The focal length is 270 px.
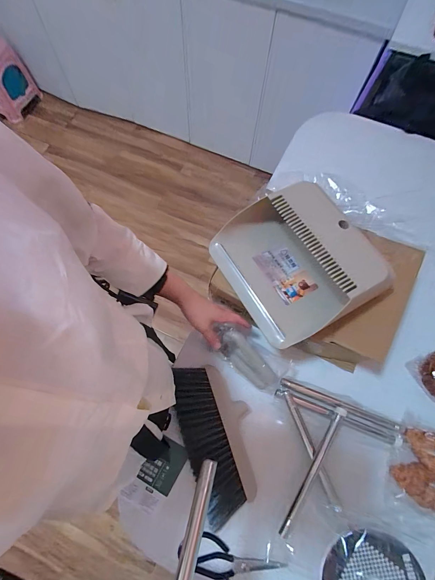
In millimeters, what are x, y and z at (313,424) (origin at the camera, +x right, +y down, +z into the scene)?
(196, 286, 542)

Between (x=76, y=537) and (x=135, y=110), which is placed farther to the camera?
(x=135, y=110)

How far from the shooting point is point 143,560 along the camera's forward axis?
2.991 ft

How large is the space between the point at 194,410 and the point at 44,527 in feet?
3.677

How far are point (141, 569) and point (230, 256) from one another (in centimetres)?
123.9

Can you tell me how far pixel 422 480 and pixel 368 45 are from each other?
4.292 ft

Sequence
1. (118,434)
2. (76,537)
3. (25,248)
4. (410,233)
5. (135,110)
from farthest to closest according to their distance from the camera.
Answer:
(135,110)
(76,537)
(410,233)
(118,434)
(25,248)

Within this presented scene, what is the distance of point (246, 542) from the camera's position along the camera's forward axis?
0.438 m

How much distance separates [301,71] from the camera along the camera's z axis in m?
1.251

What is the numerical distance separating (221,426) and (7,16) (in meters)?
2.089

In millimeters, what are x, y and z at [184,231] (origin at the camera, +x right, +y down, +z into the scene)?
(-190, -289, 1519)

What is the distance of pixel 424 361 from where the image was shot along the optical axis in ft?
1.901

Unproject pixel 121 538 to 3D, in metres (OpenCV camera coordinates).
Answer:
(-0.386, 0.996, 0.915)

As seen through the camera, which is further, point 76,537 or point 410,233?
point 76,537

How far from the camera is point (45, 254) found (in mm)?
203

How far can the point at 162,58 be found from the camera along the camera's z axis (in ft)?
4.709

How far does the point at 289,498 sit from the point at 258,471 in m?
0.068

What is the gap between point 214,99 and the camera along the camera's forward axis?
1544 millimetres

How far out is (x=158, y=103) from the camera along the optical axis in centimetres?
162.2

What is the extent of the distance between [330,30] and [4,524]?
4.795 feet

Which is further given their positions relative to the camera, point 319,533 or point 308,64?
point 308,64

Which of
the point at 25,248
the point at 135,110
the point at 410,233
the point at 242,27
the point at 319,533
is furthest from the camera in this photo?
the point at 135,110

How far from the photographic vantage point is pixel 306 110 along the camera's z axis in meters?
1.383
